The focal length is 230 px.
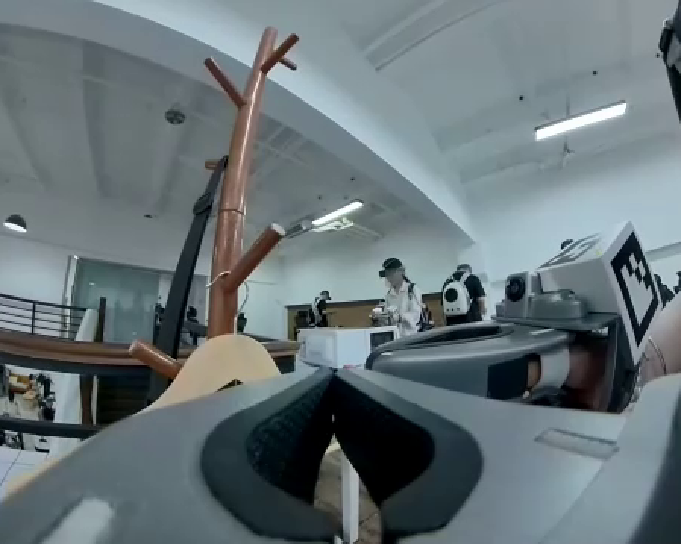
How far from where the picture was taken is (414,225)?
3.596 meters

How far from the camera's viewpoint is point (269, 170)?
2.868m

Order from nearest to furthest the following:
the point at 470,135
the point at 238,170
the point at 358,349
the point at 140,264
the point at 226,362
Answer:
the point at 226,362, the point at 238,170, the point at 358,349, the point at 470,135, the point at 140,264

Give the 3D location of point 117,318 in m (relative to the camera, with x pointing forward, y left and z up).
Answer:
(3.022, 3.930, -0.895)

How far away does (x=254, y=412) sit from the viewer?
65 mm

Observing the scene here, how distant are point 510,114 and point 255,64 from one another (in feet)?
8.994

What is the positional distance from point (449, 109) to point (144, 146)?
11.251 ft

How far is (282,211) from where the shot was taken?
154.23 inches

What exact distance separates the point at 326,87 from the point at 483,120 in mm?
1876

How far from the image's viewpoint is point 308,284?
4.628m

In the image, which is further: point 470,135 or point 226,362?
point 470,135

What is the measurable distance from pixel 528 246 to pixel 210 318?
3233mm

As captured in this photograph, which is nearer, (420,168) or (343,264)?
(420,168)

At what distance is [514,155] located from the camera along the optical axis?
2.317 m

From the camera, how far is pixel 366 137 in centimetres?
129.5

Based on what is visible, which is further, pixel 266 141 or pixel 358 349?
pixel 266 141

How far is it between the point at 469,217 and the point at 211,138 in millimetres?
3324

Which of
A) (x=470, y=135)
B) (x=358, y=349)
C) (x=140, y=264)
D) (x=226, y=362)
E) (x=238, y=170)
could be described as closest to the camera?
(x=226, y=362)

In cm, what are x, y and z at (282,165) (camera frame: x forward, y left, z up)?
(280.8, 76.0, 141.7)

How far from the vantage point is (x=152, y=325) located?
3.433 metres

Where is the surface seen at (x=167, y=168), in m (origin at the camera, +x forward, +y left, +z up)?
(2.414, 2.297, 1.364)

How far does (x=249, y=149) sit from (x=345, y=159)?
127.1cm

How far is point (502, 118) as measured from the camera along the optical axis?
1864 millimetres
